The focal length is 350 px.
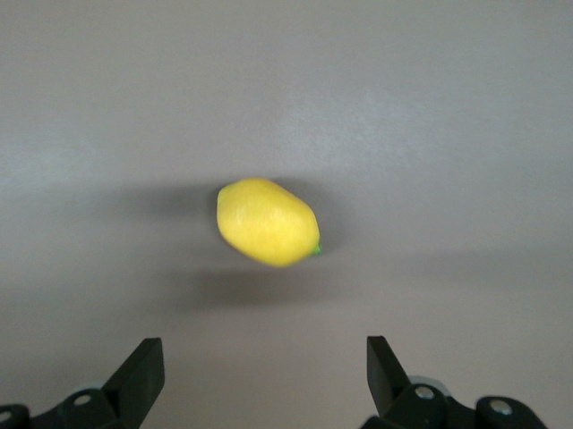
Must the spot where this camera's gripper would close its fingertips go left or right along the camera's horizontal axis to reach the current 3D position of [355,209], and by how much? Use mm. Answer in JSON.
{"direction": "right", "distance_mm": 70}

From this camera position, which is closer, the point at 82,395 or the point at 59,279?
the point at 82,395

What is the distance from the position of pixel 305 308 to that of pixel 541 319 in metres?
0.218

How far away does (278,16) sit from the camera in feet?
0.945

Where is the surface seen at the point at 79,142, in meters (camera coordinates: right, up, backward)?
(-0.187, 0.066, -0.306)

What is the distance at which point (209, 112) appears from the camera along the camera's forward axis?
0.300m

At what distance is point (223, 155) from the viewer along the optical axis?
0.305m

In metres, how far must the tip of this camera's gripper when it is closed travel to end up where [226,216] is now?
0.128

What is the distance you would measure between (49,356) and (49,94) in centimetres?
24.8

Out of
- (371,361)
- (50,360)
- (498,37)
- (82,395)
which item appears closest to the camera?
(82,395)

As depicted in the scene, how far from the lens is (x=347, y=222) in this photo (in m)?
0.310

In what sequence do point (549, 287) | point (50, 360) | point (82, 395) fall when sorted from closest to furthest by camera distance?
point (82, 395) → point (549, 287) → point (50, 360)

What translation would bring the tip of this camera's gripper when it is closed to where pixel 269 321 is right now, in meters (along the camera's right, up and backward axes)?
(-0.007, -0.039, -0.161)

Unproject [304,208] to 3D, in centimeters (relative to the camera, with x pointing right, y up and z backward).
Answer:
(1.3, 0.6, -27.5)

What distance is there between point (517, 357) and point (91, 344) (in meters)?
0.407

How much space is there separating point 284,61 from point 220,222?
0.146 metres

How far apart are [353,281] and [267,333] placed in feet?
0.310

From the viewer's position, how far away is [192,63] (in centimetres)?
29.5

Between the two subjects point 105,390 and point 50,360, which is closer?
point 105,390

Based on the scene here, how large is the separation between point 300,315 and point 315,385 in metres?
0.073

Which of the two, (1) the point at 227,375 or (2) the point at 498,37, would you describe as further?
(1) the point at 227,375

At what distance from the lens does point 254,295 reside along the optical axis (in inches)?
12.67

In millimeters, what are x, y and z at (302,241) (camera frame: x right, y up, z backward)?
(10, -20, -267)

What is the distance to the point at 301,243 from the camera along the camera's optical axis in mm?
267

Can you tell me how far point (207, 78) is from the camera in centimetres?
29.6

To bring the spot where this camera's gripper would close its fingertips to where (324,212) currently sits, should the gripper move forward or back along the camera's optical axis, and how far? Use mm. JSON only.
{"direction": "forward", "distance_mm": 146}

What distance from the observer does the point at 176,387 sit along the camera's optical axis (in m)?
0.336
